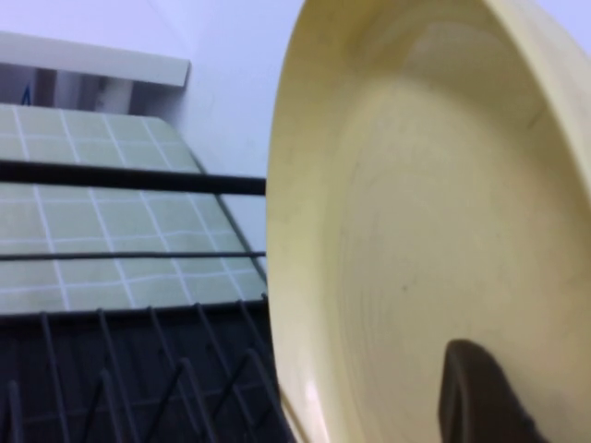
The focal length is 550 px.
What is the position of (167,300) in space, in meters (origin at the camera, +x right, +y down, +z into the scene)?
(-0.076, 0.046, 0.355)

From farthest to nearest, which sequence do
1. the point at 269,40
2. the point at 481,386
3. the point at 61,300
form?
1. the point at 269,40
2. the point at 61,300
3. the point at 481,386

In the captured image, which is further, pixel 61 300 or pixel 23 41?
pixel 23 41

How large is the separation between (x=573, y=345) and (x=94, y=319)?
247 millimetres

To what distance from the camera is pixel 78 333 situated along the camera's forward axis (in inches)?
11.32

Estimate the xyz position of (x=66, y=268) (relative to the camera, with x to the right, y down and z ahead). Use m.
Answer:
(-0.140, 0.025, 0.353)

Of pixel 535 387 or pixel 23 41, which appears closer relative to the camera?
pixel 535 387

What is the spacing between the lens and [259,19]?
1.577 feet

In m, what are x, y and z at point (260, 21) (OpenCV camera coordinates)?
(-0.023, -0.177, 0.478)

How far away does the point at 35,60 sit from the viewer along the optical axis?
0.56 m

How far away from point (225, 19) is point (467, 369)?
1.631 feet

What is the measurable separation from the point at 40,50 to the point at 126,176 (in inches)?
15.05

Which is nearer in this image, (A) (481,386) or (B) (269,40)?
(A) (481,386)

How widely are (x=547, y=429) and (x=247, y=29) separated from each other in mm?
450

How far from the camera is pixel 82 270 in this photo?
0.35 m

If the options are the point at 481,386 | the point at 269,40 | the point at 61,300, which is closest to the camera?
the point at 481,386

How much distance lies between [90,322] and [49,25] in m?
0.41

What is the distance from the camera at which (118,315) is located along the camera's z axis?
30.1cm

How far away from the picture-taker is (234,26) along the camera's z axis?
1.703ft

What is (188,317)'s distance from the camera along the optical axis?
1.044ft

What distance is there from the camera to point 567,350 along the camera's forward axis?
0.11m

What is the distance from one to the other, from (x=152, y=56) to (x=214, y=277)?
1.080 ft

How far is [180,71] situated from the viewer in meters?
0.63
